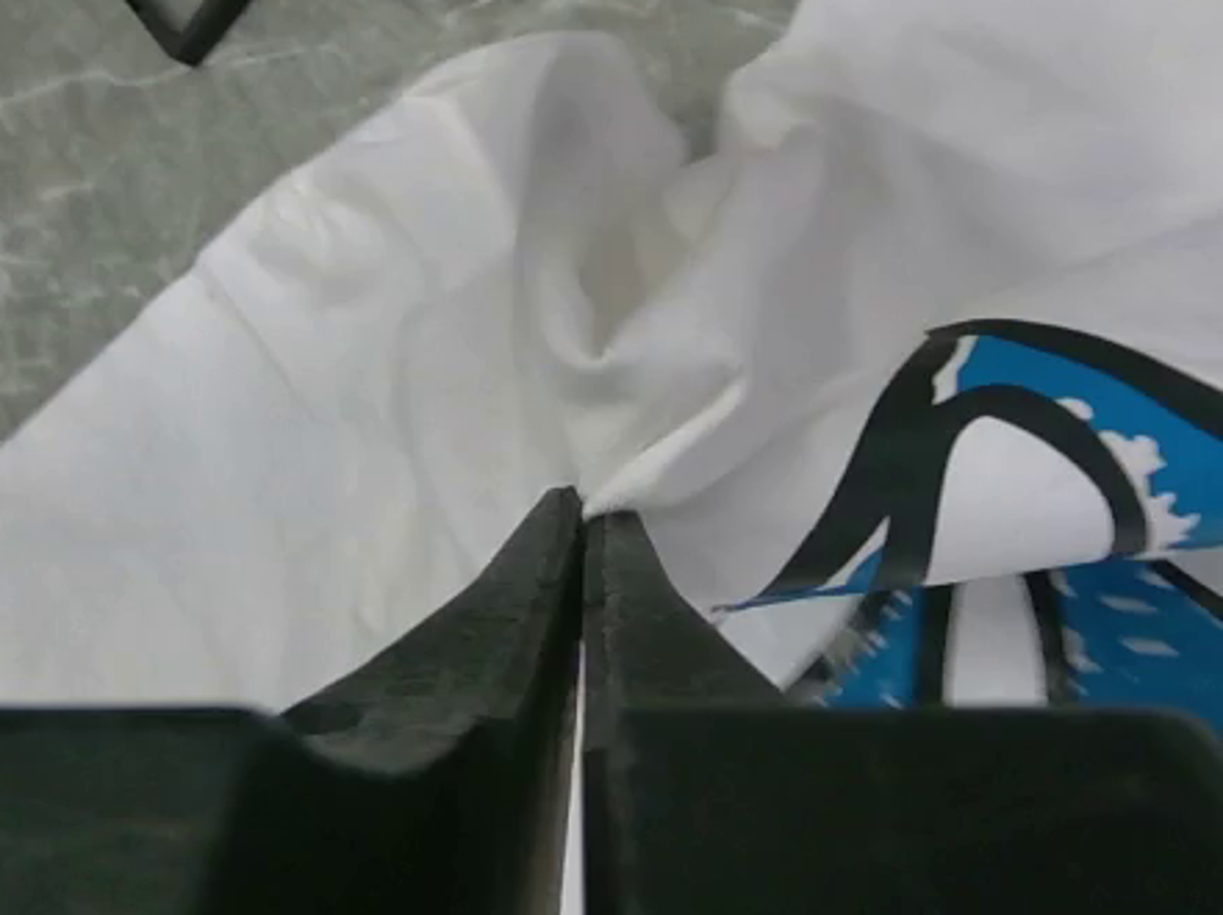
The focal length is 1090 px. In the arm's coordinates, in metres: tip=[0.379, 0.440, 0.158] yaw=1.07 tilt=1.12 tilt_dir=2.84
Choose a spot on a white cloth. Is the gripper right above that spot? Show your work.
White cloth: pixel (1130, 73)
Spot straight below the gripper: (811, 555)
Gap right in the picture ≈ 0.080 m
Gap up in the picture ≈ 0.108 m
Picture right, in the arm's axes = (cos(yaw), sin(yaw)) = (cos(1.07), sin(1.07)) = (0.480, 0.877)
Picture up, in the arm's axes = (-sin(yaw), cos(yaw)) = (-0.877, 0.480)
Move = gap right * picture right + gap up * picture up = 0.080 * (0.480, 0.877) + 0.108 * (-0.877, 0.480) = (-0.056, 0.122) m
Goal = tip + move = (0.379, 0.440) + (-0.056, 0.122) = (0.323, 0.562) m
Distance to move = sqrt((-0.056)^2 + 0.122^2) = 0.134 m
Lined up (within 0.02 m)? 0.134 >= 0.02, so no
